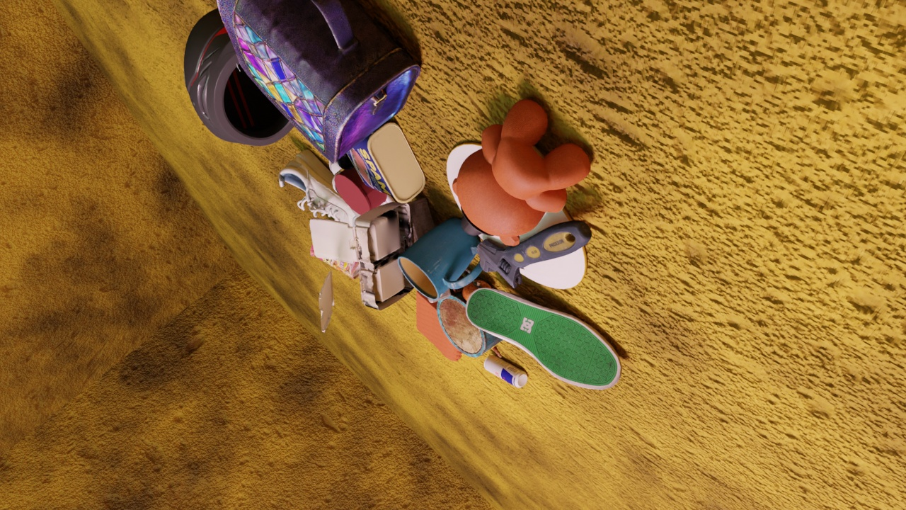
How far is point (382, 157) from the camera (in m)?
0.903
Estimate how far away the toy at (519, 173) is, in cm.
67.0
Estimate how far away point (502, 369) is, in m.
1.207
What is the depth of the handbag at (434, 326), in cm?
123.7
